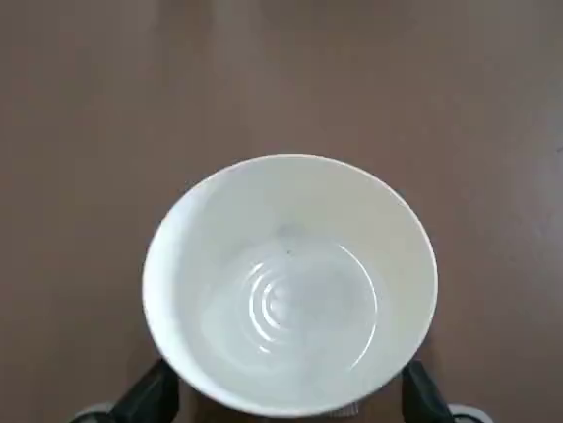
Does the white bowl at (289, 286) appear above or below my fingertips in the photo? In the photo, the white bowl at (289, 286) is above the fingertips.
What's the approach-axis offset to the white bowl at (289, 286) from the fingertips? Along the gripper's pointing direction, the white bowl at (289, 286) lies ahead of the fingertips by 2.2 centimeters.
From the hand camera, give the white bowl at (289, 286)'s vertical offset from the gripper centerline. Looking through the wrist camera, the vertical separation between the gripper's forward line and the white bowl at (289, 286) is 2.8 centimeters up.
